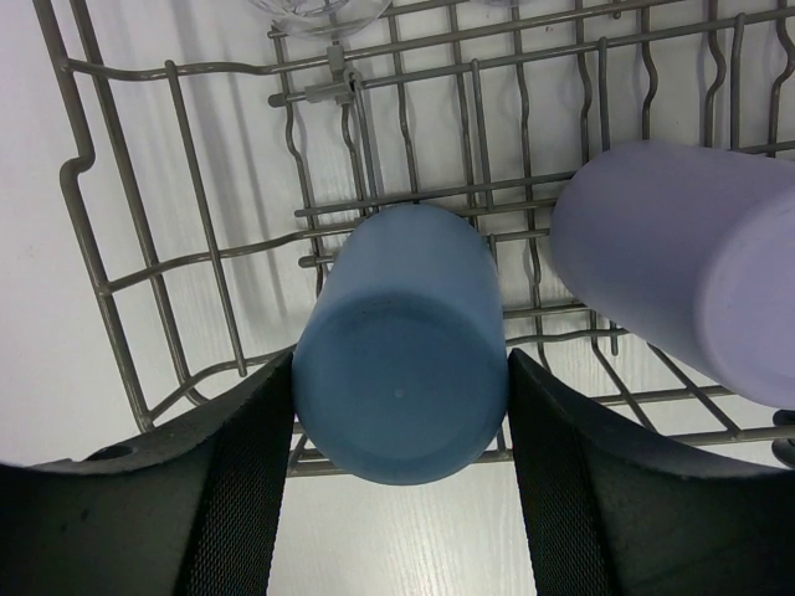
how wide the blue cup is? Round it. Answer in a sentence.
In reality, the blue cup is 6 centimetres wide.
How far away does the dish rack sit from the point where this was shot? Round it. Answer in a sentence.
From where the picture was taken, the dish rack is about 25 centimetres away.
